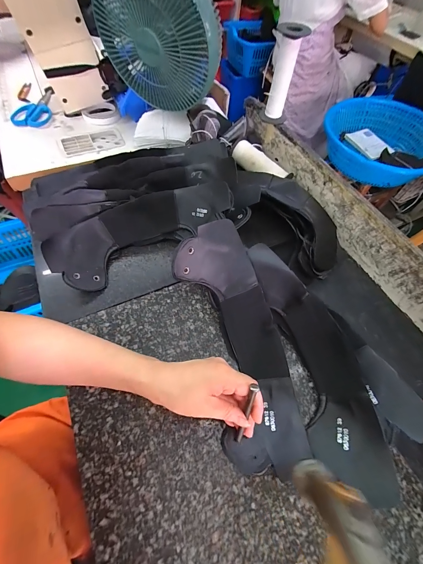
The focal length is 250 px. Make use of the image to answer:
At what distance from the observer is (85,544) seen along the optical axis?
0.284m

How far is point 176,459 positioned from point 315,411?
18.3 cm

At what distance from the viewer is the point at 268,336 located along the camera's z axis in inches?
13.53

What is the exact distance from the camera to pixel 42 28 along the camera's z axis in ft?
1.756

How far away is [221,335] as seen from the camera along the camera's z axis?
1.197 ft

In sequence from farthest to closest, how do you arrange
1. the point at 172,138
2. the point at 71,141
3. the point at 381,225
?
the point at 71,141, the point at 172,138, the point at 381,225

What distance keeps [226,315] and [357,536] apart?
0.828ft

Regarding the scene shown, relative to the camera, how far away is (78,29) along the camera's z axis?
57.0cm

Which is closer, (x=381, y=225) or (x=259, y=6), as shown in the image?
(x=381, y=225)

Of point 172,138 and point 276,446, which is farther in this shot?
point 172,138

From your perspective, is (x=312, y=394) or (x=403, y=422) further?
(x=312, y=394)

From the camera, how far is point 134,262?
1.386 feet

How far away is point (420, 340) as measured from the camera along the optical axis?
41.0 centimetres

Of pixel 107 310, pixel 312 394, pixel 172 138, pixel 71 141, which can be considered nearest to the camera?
pixel 312 394

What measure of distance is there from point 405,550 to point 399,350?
24.2cm

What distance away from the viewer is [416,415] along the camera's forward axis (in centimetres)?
26.7

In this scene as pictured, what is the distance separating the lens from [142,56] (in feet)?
1.588

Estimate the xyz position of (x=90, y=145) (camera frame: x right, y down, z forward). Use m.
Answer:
(-0.316, -0.355, 0.639)

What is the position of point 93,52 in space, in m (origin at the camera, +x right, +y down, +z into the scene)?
(-0.301, -0.587, 0.627)

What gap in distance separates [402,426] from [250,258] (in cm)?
25.6

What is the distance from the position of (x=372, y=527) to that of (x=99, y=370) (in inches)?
9.95

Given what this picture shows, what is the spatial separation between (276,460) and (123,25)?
2.544ft

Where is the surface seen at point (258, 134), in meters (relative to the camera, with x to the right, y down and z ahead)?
(0.115, -0.366, 0.607)
